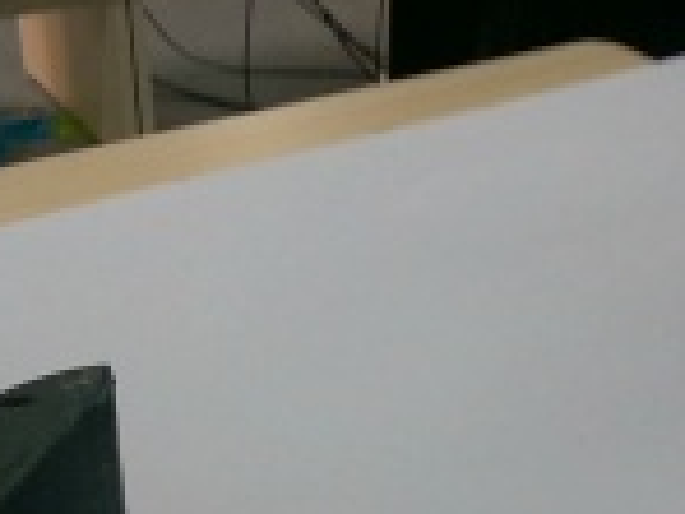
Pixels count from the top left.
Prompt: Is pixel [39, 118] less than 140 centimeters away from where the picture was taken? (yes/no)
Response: No

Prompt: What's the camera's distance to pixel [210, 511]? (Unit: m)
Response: Depth: 0.326 meters.

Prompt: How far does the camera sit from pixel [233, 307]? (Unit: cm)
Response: 42.6 centimeters.

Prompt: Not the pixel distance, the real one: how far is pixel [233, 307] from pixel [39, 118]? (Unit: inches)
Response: Looks like 68.6 inches.

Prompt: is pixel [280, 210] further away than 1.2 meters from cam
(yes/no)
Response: No

